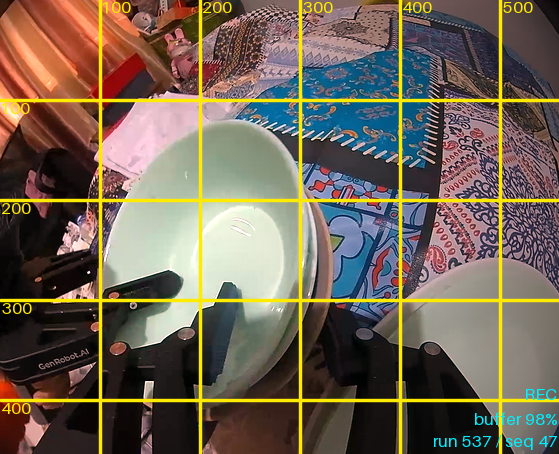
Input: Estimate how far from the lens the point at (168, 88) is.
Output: about 29.8 inches
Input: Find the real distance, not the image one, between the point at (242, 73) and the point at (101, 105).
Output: about 21.0 inches
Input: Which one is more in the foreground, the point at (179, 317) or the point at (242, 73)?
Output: the point at (179, 317)
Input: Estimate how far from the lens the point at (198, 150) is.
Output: about 5.2 inches
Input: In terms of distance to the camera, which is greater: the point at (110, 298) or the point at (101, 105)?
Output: the point at (101, 105)
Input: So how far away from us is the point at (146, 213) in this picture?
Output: about 5.6 inches
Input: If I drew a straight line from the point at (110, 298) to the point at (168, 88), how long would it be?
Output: about 38.4 inches
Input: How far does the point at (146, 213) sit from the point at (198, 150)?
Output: about 2.3 inches
